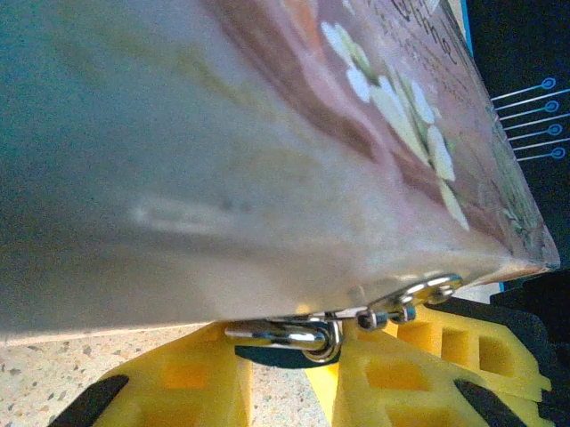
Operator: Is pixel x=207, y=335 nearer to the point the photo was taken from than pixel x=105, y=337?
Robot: Yes
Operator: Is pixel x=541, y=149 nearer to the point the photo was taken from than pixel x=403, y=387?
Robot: No
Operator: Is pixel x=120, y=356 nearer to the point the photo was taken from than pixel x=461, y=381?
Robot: No
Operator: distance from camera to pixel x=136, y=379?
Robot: Depth: 6.2 cm.
